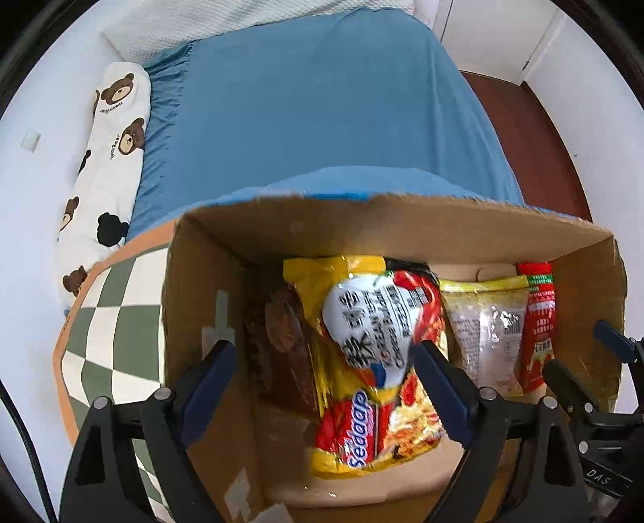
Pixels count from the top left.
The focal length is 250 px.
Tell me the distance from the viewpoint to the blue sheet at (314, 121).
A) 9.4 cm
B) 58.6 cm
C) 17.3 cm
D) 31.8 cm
B) 58.6 cm
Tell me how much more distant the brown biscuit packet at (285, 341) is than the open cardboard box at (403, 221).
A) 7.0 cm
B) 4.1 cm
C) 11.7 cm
B) 4.1 cm
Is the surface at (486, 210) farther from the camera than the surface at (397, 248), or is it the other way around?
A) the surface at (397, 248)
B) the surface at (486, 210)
A) the surface at (397, 248)
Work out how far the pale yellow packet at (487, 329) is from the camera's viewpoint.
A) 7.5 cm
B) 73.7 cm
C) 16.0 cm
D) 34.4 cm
C) 16.0 cm
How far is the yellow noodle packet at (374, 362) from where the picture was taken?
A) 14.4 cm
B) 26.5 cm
A) 14.4 cm
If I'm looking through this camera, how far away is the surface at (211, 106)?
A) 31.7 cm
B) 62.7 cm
B) 62.7 cm
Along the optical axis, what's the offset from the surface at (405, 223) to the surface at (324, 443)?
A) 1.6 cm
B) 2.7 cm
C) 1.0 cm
B) 2.7 cm
